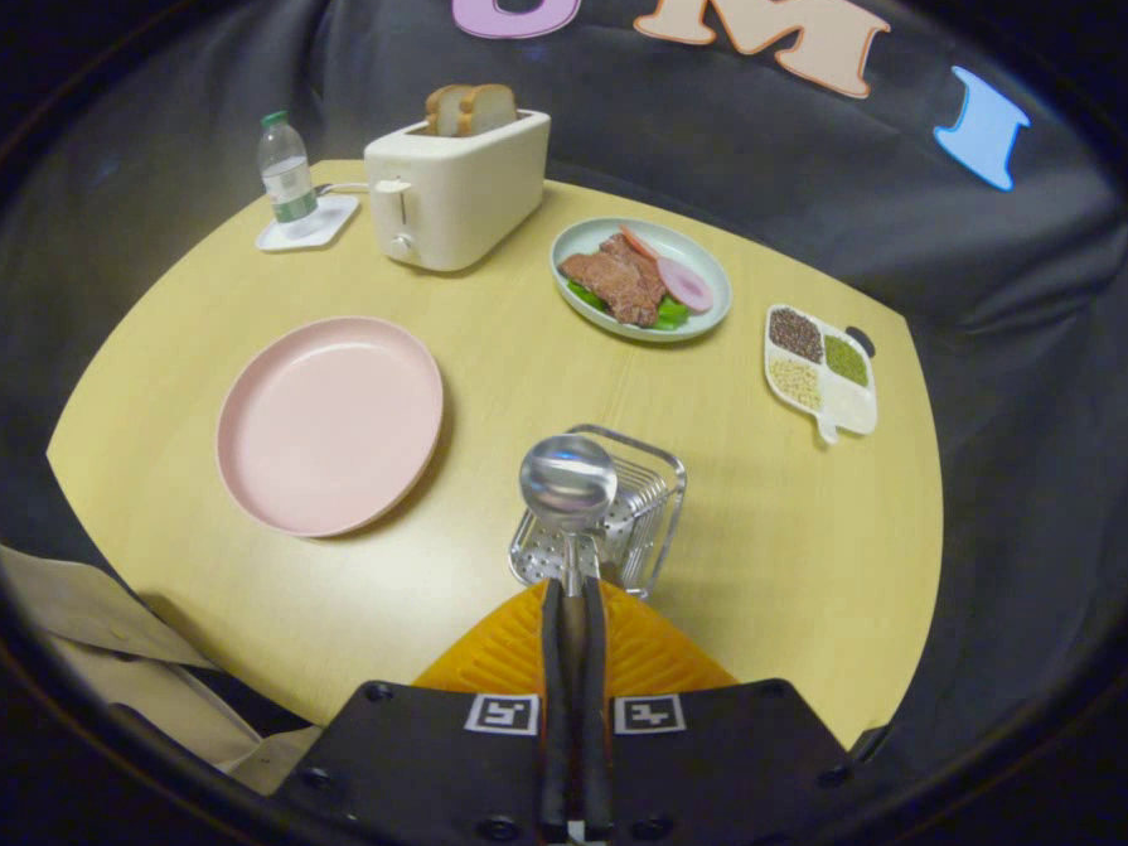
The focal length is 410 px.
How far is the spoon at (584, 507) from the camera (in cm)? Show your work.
Physical span ≈ 3.1 cm
Edges: (545, 525), (615, 493)
Span in the image = √((615 - 545)² + (525 - 493)²) = 77 px
Depth = focal length · physical span / span in the image = 410 · 3.1 / 77 = 16.5 cm
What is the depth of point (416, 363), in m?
0.33
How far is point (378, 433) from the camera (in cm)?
30.8
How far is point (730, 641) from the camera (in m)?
0.27
